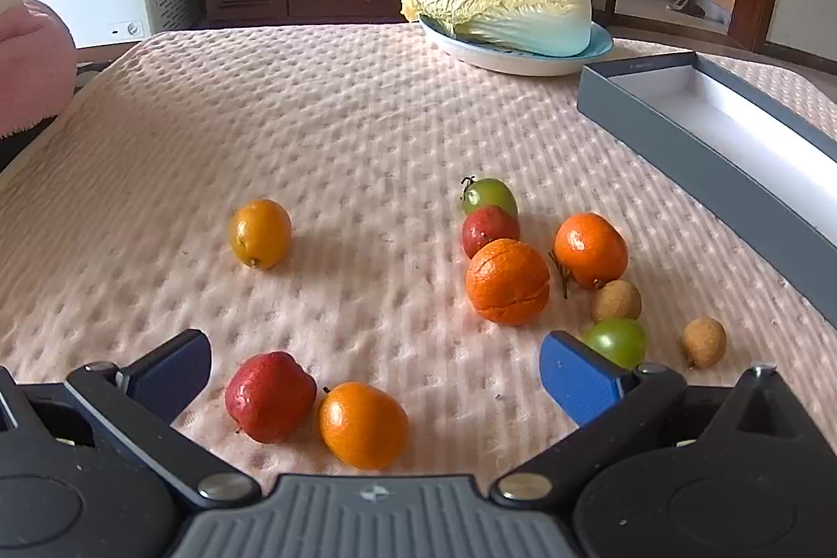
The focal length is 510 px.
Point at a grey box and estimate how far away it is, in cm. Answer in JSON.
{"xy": [798, 197], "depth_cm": 30.3}
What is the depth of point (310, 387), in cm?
18.7
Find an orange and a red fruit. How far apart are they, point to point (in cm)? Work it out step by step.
Orange: pixel (507, 279), depth ≈ 21.3 cm
Red fruit: pixel (270, 396), depth ≈ 17.3 cm
Difference in the image plane ≈ 10.2 cm
Depth difference = 21.3 - 17.3 = 4.0 cm
Straight-line distance = √(difference in the image plane² + depth difference²) = √(10.2² + 4.0²) = 11.0 cm
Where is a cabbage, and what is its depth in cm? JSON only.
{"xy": [526, 13], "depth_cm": 44.1}
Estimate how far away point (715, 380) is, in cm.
19.5
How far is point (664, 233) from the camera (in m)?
0.278
